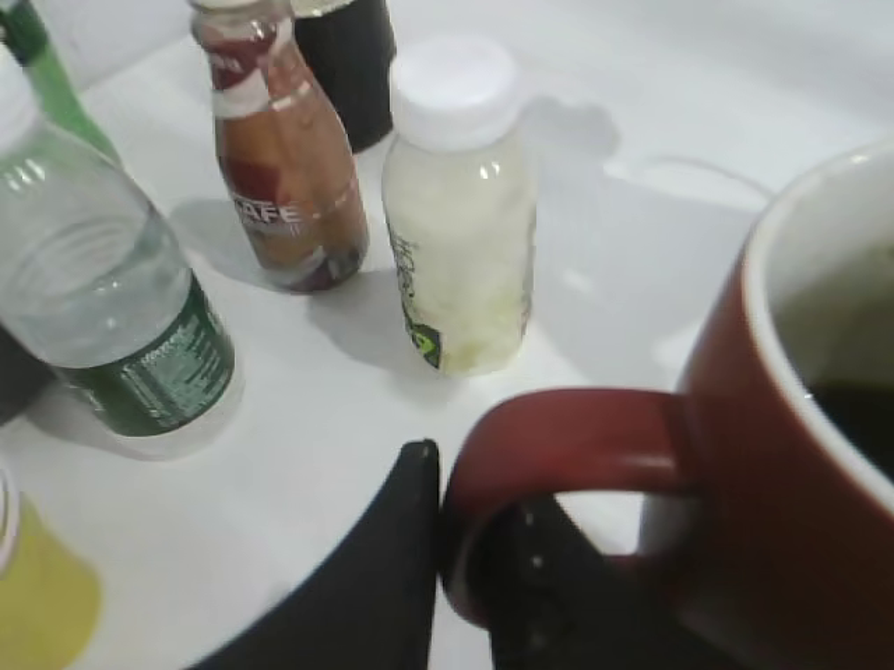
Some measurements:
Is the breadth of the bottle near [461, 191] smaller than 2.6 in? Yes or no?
yes
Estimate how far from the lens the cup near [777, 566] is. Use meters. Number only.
0.078
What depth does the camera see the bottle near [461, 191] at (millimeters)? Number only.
216
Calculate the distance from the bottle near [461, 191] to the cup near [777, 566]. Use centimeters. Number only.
15.6
